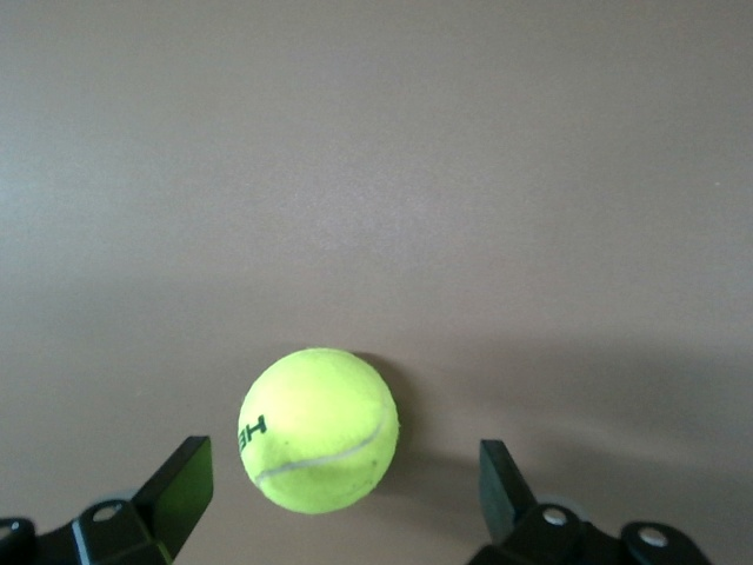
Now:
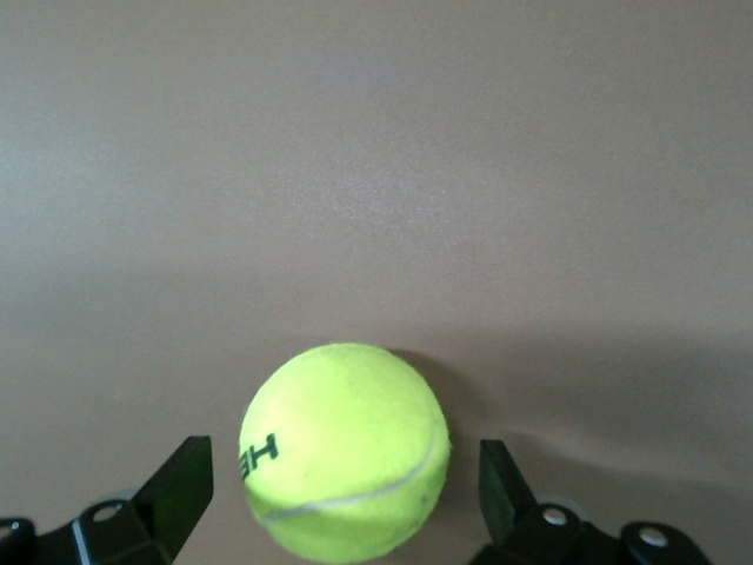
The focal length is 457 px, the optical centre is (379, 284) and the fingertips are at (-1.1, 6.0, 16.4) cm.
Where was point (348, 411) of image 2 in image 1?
[317, 397]
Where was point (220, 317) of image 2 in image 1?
[219, 324]
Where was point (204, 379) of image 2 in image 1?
[206, 379]
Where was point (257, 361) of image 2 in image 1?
[252, 364]
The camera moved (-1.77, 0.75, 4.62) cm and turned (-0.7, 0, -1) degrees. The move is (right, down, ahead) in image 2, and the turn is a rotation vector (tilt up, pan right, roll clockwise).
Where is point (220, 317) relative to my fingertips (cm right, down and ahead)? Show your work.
In image 1: (219, 324)
Lens distortion: small
Without the rotation = (219, 324) rotated by (0.7, 0, 1) degrees = (219, 316)
Disparity in x = 219 - 220 = -1 px, too small to triangulate
Depth ≈ 19.5 cm
Right of the camera = (x - centre x) · depth / focal length = (220 - 379) · 19.5 / 457 = -6.8 cm
Down from the camera = (y - centre y) · depth / focal length = (317 - 284) · 19.5 / 457 = 1.4 cm
From the fingertips = (right, down, depth) - fingertips = (-6.8, 1.4, 19.5) - (-1.1, 6.0, 16.4) = (-5.7, -4.6, 3.1) cm
Would closing now pinch that exact spot? no
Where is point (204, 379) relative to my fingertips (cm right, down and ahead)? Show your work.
In image 1: (206, 379)
Lens distortion: small
Without the rotation = (206, 379) rotated by (0.7, 0, 1) degrees = (205, 370)
Disparity in y = 370 - 379 = -9 px, too small to triangulate
Depth ≈ 19.7 cm
Right of the camera = (x - centre x) · depth / focal length = (204 - 379) · 19.7 / 457 = -7.5 cm
Down from the camera = (y - centre y) · depth / focal length = (379 - 284) · 19.7 / 457 = 4.1 cm
From the fingertips = (right, down, depth) - fingertips = (-7.5, 4.1, 19.7) - (-1.1, 6.0, 16.4) = (-6.4, -1.9, 3.3) cm
Would closing now pinch that exact spot? no
